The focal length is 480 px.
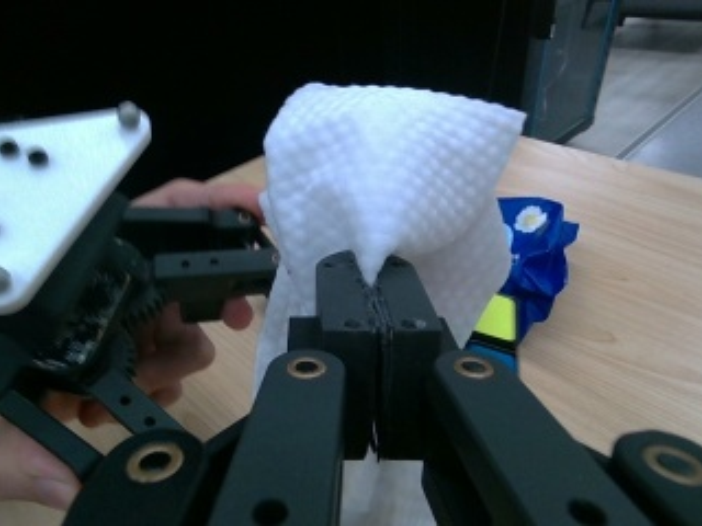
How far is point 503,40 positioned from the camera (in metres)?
1.30

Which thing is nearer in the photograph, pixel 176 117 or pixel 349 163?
pixel 349 163

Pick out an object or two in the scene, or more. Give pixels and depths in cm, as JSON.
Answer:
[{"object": "white wipe", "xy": [385, 165], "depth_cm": 10.0}]

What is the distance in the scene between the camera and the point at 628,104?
215.1 centimetres

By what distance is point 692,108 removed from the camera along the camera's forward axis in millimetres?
2073

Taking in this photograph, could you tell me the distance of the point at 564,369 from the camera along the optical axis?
0.967 ft

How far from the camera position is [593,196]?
446 mm

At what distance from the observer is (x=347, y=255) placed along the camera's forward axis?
10.6cm

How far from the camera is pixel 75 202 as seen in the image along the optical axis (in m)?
0.10

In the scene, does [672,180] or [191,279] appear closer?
[191,279]

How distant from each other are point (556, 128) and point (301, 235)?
6.182ft

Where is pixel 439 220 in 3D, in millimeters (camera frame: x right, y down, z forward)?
(19, -9, 106)

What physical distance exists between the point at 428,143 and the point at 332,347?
1.99 inches

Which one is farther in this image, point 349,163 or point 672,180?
point 672,180

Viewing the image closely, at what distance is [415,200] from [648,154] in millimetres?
2025

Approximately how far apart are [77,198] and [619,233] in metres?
0.41

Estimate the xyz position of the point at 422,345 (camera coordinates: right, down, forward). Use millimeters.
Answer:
(11, 13, 76)

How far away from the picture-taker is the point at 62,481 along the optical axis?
133 millimetres
